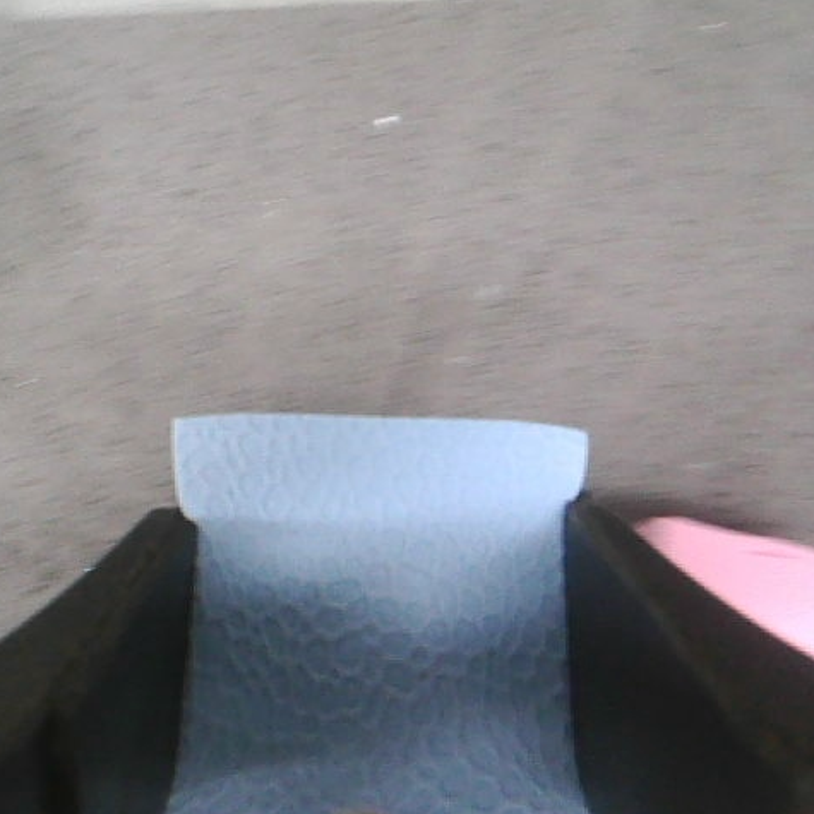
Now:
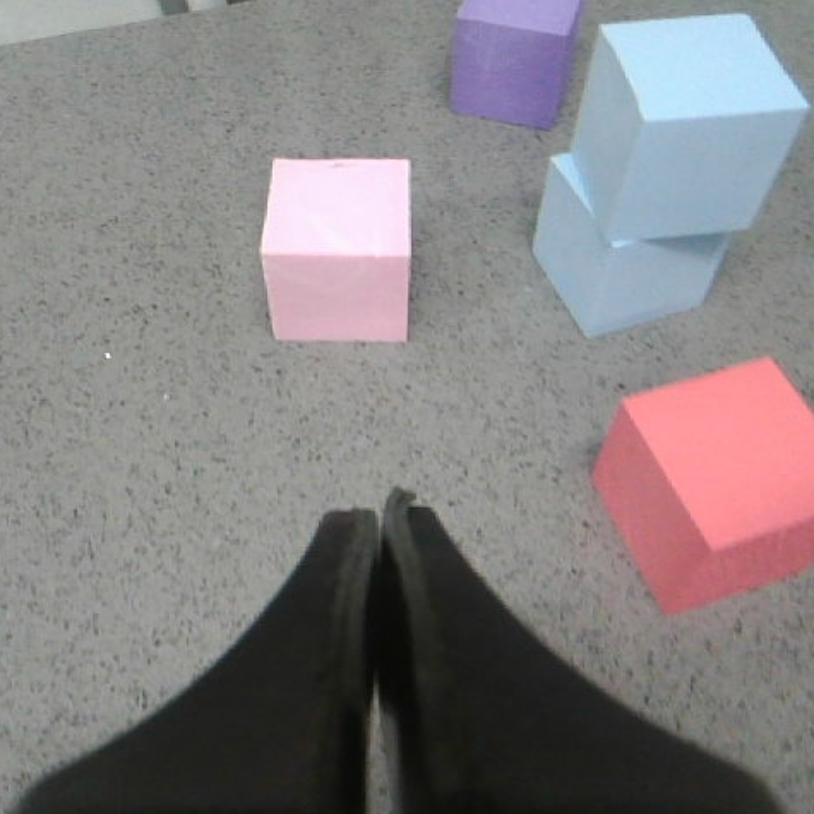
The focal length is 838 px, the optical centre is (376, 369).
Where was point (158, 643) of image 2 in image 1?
out of view
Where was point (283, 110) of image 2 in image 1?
[621, 246]
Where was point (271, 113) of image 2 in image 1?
[603, 248]
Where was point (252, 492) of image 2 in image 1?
out of view
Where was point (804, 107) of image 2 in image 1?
out of view
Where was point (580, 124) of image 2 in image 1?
out of view
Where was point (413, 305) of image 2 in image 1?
hidden
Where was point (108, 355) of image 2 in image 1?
hidden
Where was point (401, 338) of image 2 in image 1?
hidden
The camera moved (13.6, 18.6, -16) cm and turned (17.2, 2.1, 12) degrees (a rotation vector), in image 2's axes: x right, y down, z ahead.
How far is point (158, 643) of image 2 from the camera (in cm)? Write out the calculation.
In image 1: out of view, so can't triangulate
Depth by eye ~ 31.2 cm
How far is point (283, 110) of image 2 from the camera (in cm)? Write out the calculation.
In image 1: (621, 246)
Lens distortion: small
Corrected for the turn = (621, 246) rotated by (-17.2, -2.1, -12) degrees = (582, 453)
Disparity in y = 453 - 110 = 343 px
Pixels from centre = 453 - 369 = 84 px
Depth = (focal length * move down - pixels from centre * move ahead) / disparity = (838 * 18.6 - 84 * (-16)) / 343 = (15586.8 - (-1344)) / 343 = 16930.8 / 343 = 49.4 cm
